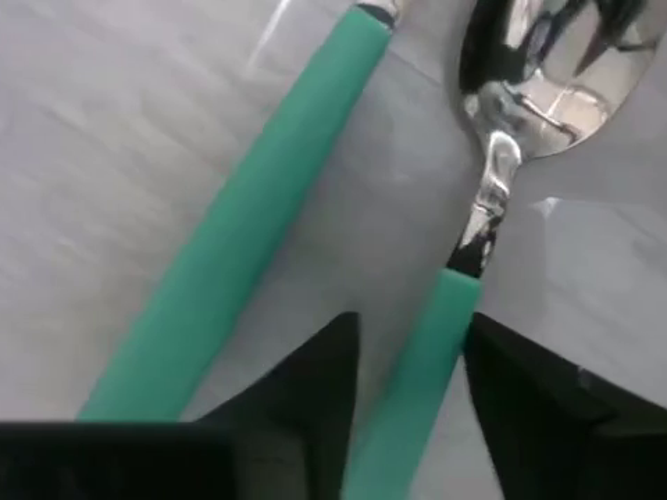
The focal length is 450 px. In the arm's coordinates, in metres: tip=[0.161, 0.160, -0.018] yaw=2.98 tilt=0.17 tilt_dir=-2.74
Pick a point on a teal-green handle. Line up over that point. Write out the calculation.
Teal-green handle: pixel (392, 442)
Going straight down, the gripper lands at: (407, 327)
Offset right in the picture ≈ -0.008 m
Offset up in the picture ≈ -0.013 m
Picture right, in the arm's axes = (cos(yaw), sin(yaw)) = (cos(2.98), sin(2.98)) = (-0.987, 0.161)
Picture up, in the arm's axes = (-sin(yaw), cos(yaw)) = (-0.161, -0.987)
Move = offset right × picture right + offset up × picture up = -0.008 × (-0.987, 0.161) + (-0.013) × (-0.161, -0.987) = (0.010, 0.012) m
Goal = tip + move = (0.161, 0.160) + (0.010, 0.012) = (0.171, 0.172) m
Distance to move = √(0.010² + 0.012²) = 0.016 m
Lined up before moving (within 0.02 m)? 0.016 < 0.02, so yes
